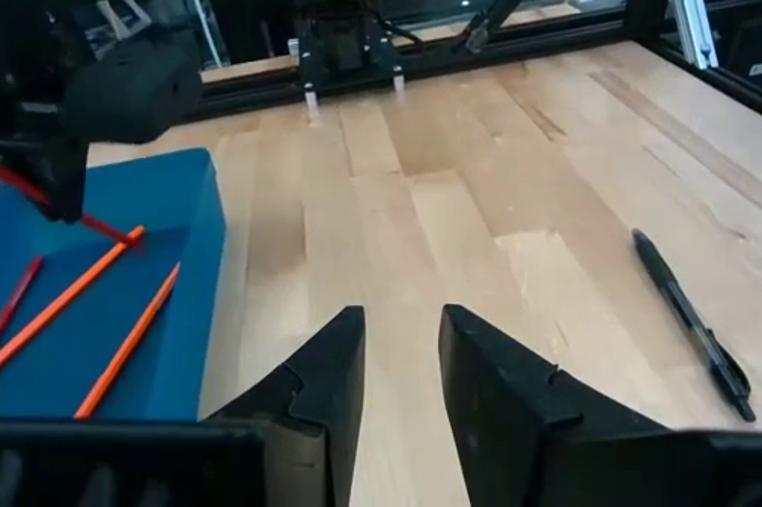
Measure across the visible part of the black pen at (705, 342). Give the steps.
True span ≈ 13.3 cm
Opposite edges: (633, 234), (755, 418)
Span in the image = √((755 − 633)² + (418 − 234)²) = 221 px
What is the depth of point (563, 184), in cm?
39.8
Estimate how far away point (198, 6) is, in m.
0.834
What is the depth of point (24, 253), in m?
0.407
